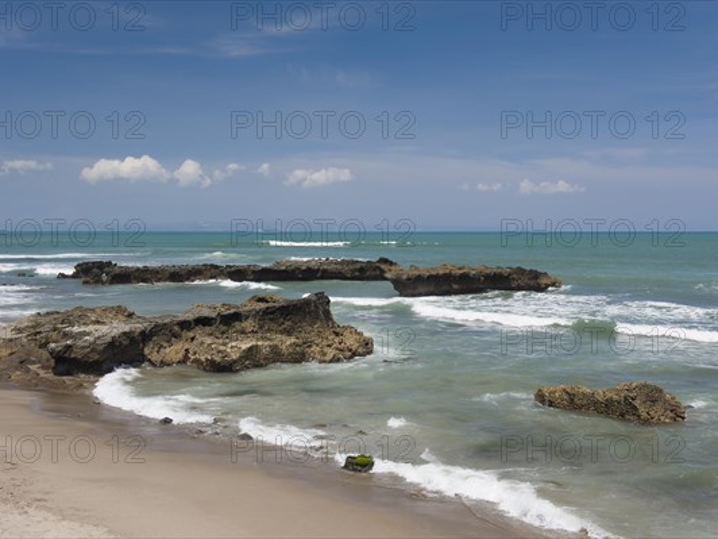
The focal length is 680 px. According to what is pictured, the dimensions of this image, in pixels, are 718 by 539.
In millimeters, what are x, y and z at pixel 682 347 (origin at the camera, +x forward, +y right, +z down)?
(19507, 9318, 2259)

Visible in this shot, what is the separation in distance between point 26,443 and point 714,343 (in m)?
18.9

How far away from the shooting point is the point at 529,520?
7832 millimetres

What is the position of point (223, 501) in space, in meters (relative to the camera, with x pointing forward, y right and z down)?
(7.92, -1.58, 2.71)

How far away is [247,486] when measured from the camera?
852 cm

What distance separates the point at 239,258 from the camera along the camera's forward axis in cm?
7001

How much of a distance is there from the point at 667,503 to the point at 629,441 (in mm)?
2466

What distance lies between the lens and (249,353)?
15867 mm

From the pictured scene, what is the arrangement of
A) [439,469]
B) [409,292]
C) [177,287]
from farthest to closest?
[177,287], [409,292], [439,469]

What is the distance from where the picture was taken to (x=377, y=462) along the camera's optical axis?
9.67 m

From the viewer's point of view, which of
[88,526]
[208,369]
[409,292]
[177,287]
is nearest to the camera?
[88,526]

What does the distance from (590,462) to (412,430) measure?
282 cm

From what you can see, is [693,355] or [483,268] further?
[483,268]

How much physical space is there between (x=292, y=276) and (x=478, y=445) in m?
33.2

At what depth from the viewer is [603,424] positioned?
1163cm

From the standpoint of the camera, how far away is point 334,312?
26741 millimetres

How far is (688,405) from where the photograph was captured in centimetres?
1276

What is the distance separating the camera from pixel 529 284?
3526 centimetres

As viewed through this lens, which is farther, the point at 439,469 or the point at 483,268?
the point at 483,268

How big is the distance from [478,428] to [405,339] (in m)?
8.86

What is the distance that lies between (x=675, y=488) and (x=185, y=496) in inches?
247

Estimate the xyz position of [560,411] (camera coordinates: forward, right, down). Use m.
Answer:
(12.27, 3.65, 2.57)

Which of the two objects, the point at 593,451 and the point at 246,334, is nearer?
the point at 593,451
